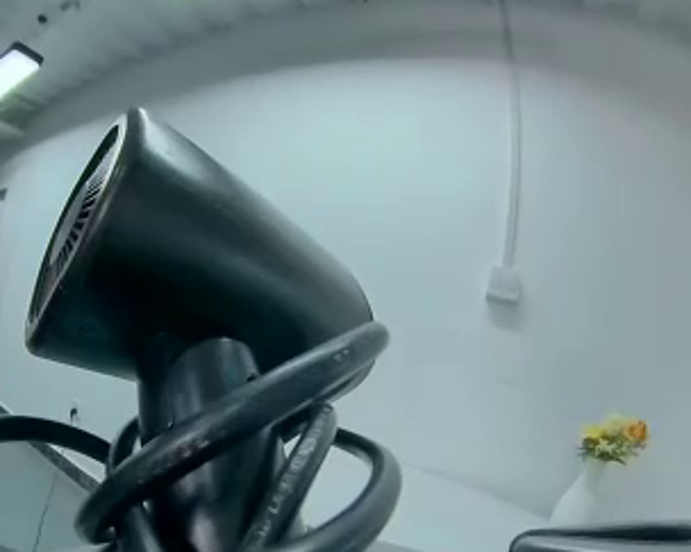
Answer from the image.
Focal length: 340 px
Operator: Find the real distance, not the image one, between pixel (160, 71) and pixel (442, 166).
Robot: About 168.5 cm
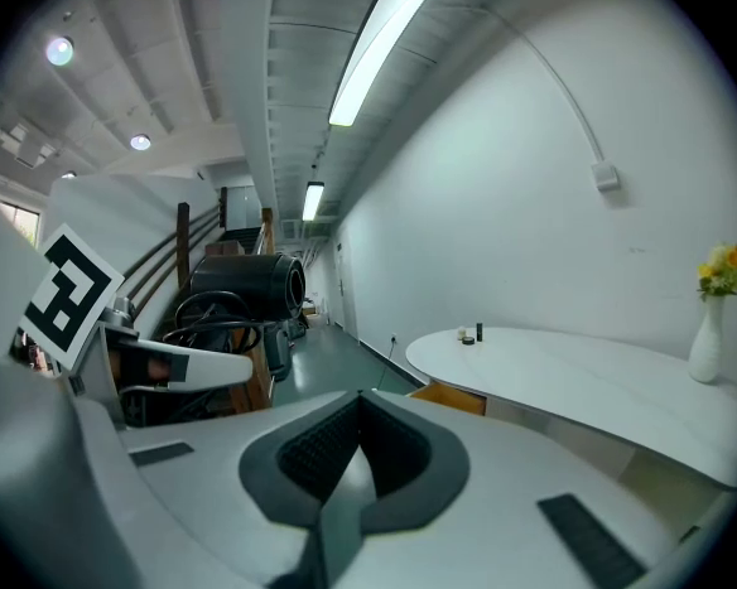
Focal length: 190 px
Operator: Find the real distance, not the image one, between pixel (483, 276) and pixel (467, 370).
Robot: About 63.5 cm
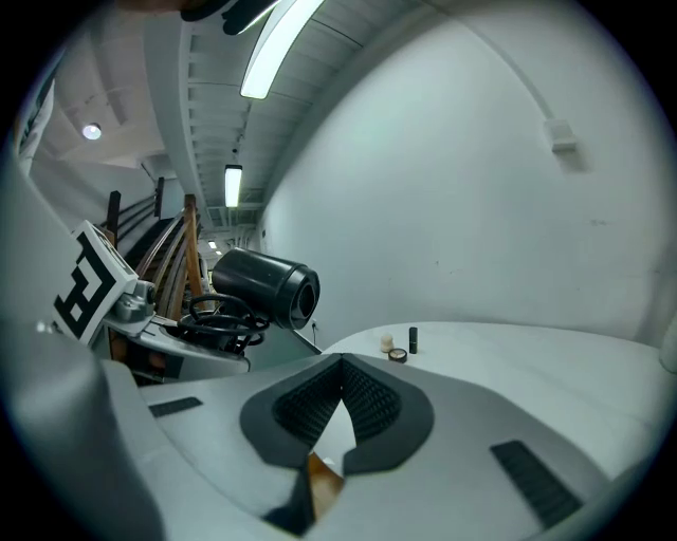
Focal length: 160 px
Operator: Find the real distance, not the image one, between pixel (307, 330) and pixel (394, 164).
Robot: About 174.6 cm
